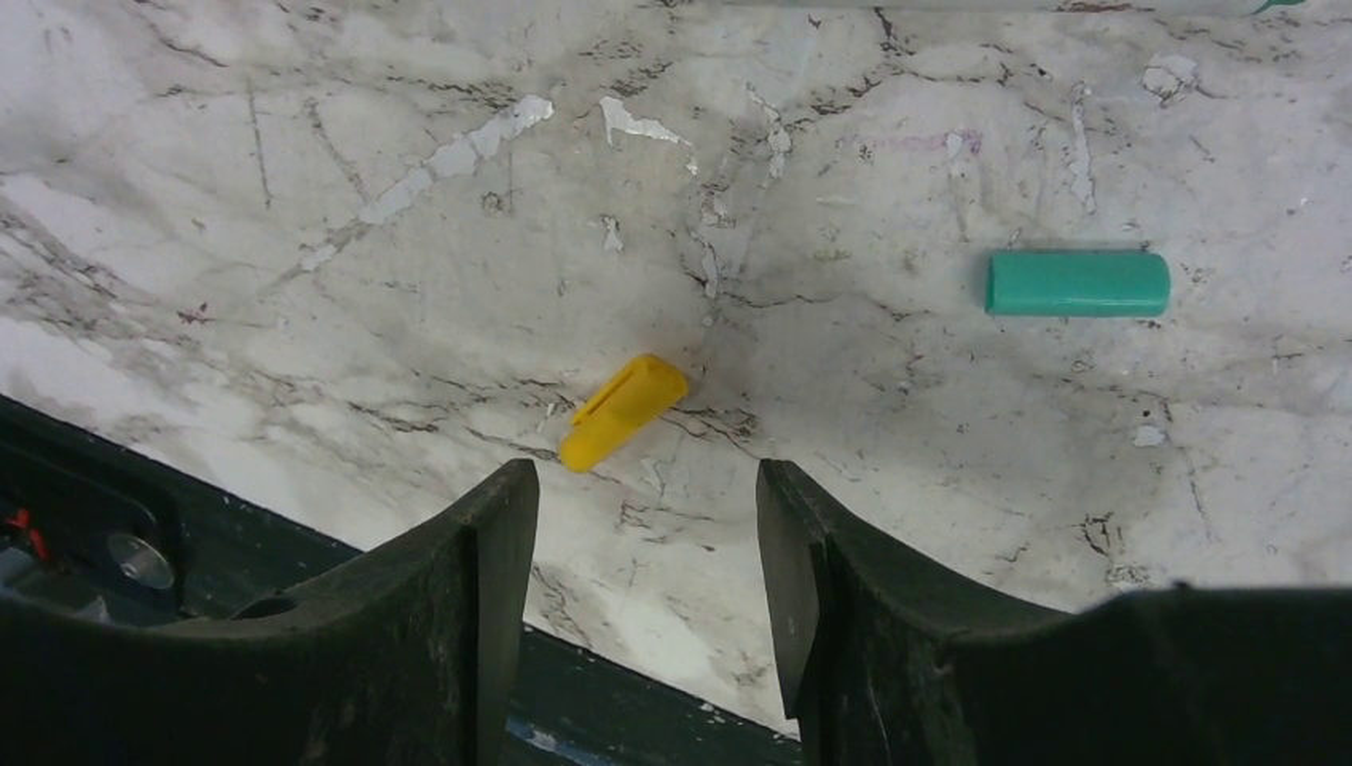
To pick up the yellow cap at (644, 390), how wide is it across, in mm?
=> 13 millimeters.
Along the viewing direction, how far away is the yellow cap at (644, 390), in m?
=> 0.169 meters.
